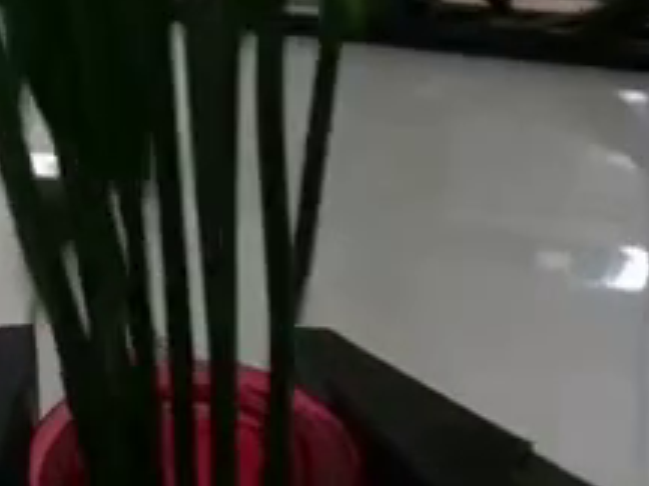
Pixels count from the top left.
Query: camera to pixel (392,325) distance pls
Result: It's about 43.5 centimetres away.
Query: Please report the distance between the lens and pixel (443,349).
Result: Roughly 42.3 centimetres from the viewpoint.
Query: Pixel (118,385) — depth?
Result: Roughly 8.2 centimetres.
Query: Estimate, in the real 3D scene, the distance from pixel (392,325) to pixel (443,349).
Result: About 2.4 centimetres, straight-line.
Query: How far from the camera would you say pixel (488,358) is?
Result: Roughly 42.0 centimetres from the viewpoint.
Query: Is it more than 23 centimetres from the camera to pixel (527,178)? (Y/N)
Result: Y.
